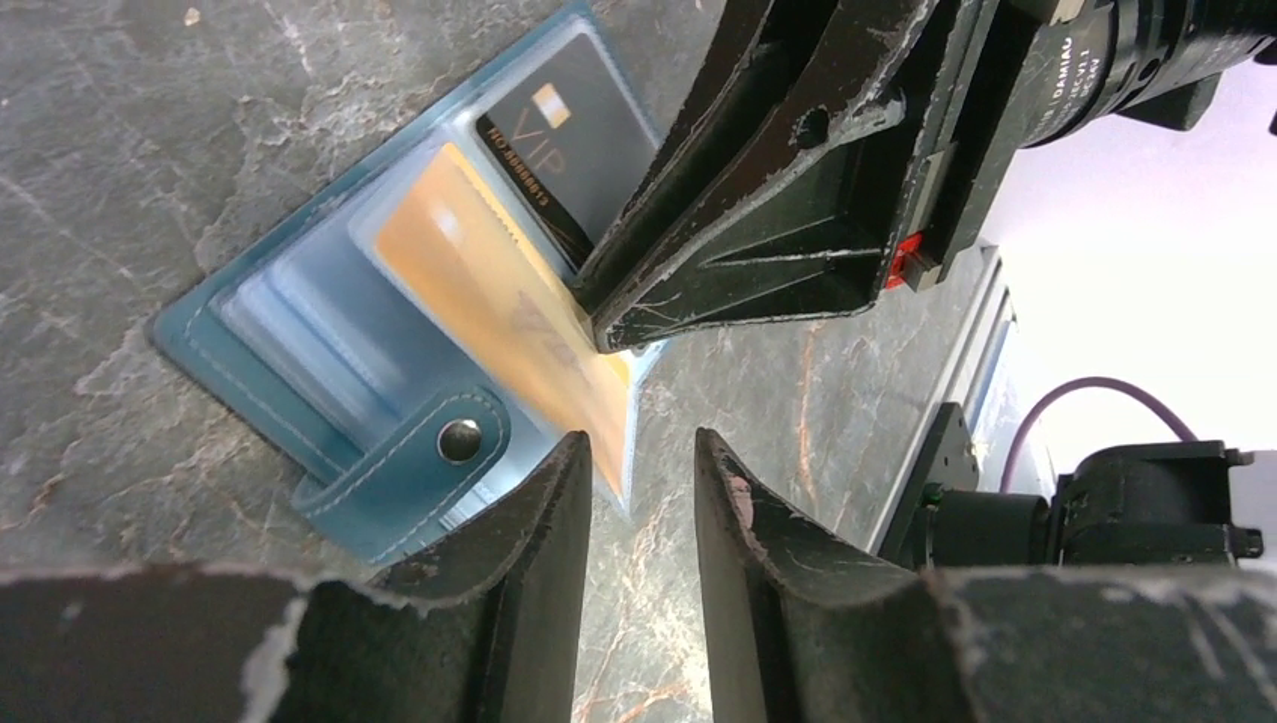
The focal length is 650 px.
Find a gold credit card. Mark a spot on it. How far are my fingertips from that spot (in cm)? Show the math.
Where the fingertips would meet: at (640, 445), depth: about 14.9 cm
Gold credit card: at (458, 255), depth: about 15.7 cm
Ahead = object depth - fingertip depth = 15.7 - 14.9 = 0.8 cm
Right of the fingertips: about -4.4 cm
Down from the fingertips: about -4.5 cm
Straight-line distance = sqrt(ahead^2 + right^2 + down^2) = sqrt(0.8^2 + (-4.4)^2 + (-4.5)^2) = 6.3 cm
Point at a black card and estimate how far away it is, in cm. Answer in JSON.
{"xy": [565, 136], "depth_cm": 20.2}
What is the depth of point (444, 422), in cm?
14.6
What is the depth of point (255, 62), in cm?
13.9
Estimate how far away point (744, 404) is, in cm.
26.6
